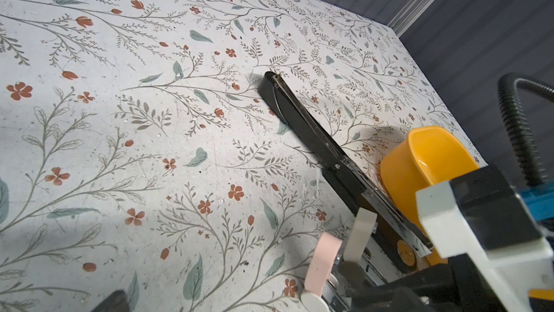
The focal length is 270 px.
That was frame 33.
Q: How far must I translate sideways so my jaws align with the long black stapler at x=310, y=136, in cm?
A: right by 7 cm
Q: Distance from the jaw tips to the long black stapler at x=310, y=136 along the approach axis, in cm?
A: approx. 24 cm
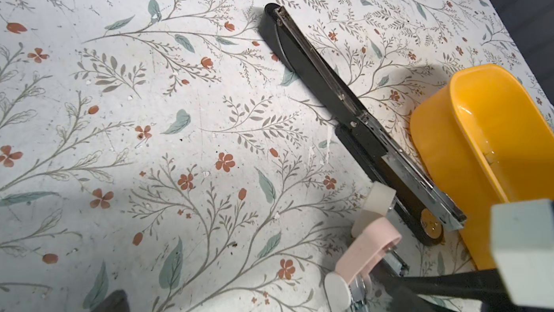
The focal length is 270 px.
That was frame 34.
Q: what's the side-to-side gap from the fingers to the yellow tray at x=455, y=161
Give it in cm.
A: right by 20 cm
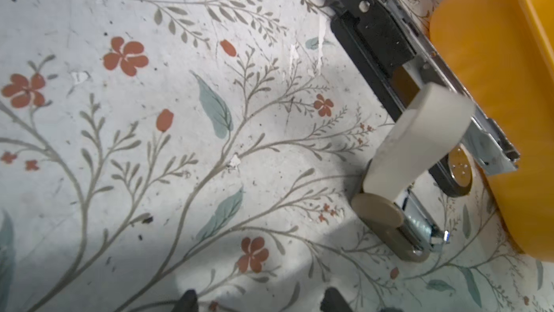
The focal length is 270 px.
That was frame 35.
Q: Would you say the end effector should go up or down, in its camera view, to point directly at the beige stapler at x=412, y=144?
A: up
